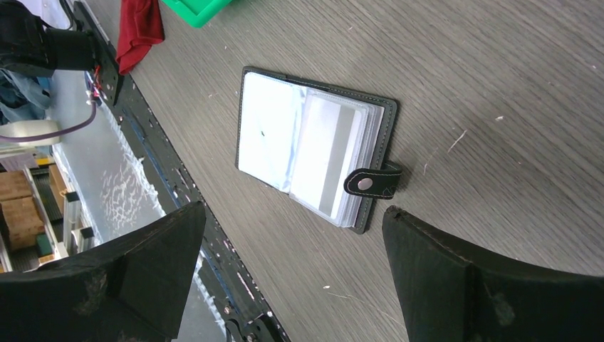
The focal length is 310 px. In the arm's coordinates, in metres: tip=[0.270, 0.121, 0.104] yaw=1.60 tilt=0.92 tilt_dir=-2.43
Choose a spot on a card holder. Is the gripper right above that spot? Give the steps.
Card holder: pixel (372, 182)
Spot straight below the gripper: (349, 189)
Offset right in the image ~ 0.011 m
Offset up in the image ~ 0.005 m
Image right, in the arm's axes = (cos(yaw), sin(yaw)) = (cos(1.60), sin(1.60)) = (-0.029, 1.000)
Image up, in the arm's axes = (-sin(yaw), cos(yaw)) = (-1.000, -0.029)
Move = offset right * image right + offset up * image up = 0.011 * (-0.029, 1.000) + 0.005 * (-1.000, -0.029) = (-0.005, 0.011) m
Goal = tip + move = (0.270, 0.121) + (-0.005, 0.011) = (0.265, 0.132) m
Distance to move = sqrt((-0.005)**2 + 0.011**2) = 0.012 m
Lined up (within 0.02 m)? 0.012 < 0.02, so yes
